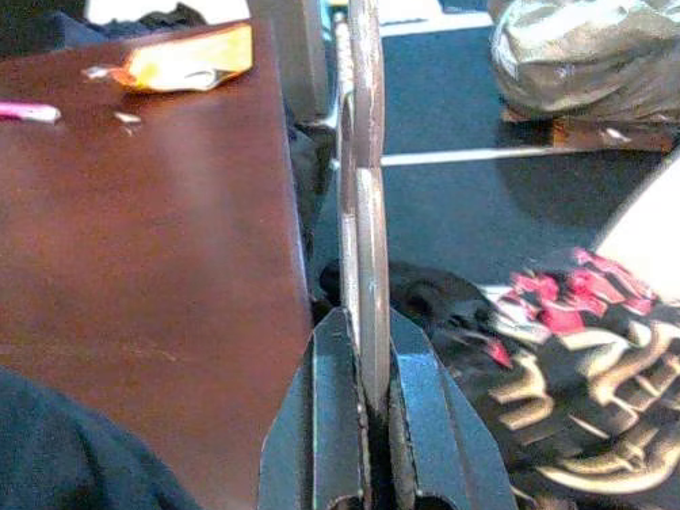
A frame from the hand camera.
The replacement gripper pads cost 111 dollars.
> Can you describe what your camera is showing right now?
I see a reddish-brown tabletop on the left with a few small items near its far end, and my gripper in the middle. On the right is a dark surface crossed by pale lines, with a shiny greyish bundle at the top and a heap of patterned fabric lower down.
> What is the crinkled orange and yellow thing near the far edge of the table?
It looks like a wrapper or packet.
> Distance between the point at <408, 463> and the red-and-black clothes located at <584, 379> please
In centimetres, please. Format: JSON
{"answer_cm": 29.4}
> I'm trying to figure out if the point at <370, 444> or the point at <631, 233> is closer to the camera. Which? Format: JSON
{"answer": "point at <370, 444>"}
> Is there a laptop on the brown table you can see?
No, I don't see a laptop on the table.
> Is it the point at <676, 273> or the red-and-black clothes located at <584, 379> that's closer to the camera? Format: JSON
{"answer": "red-and-black clothes located at <584, 379>"}
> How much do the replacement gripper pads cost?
111 dollars
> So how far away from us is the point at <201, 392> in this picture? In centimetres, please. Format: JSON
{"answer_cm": 22.4}
